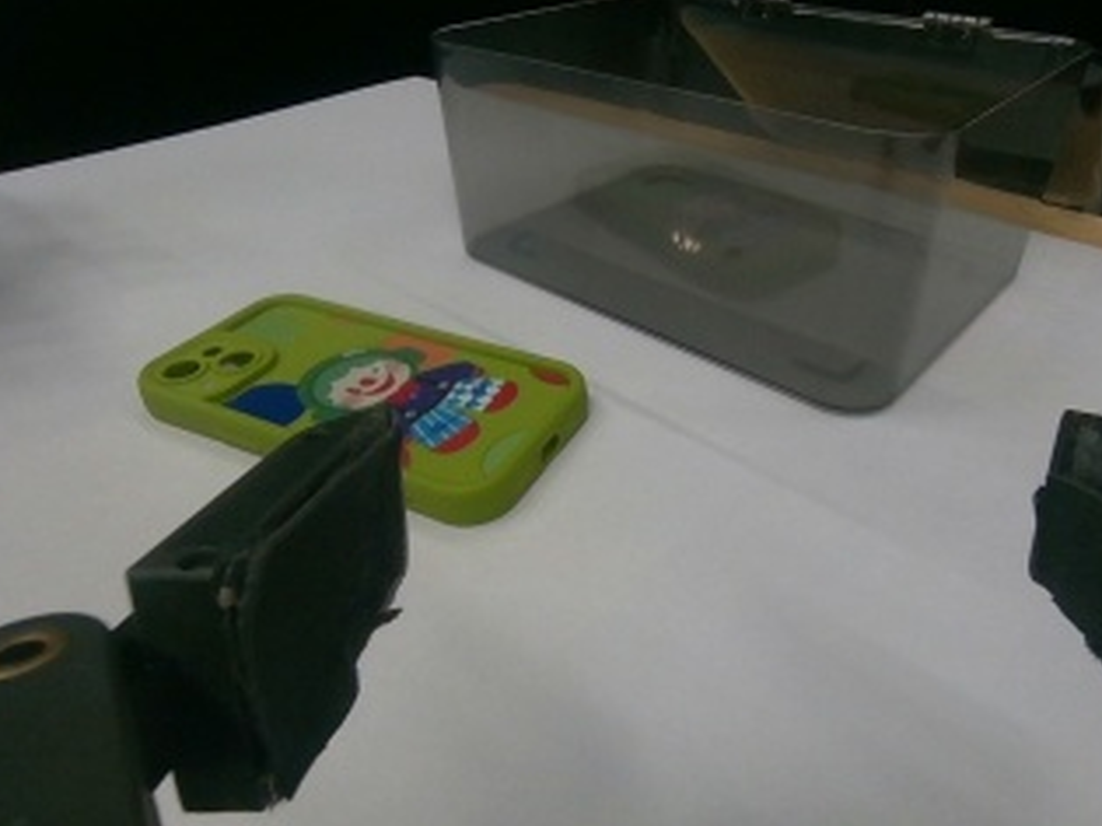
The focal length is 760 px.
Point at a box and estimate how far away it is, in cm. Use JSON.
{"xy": [739, 155], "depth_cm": 24.2}
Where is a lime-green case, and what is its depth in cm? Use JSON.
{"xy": [302, 362], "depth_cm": 27.8}
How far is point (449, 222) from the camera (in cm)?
40.5
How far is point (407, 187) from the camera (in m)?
0.449
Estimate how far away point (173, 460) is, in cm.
25.2
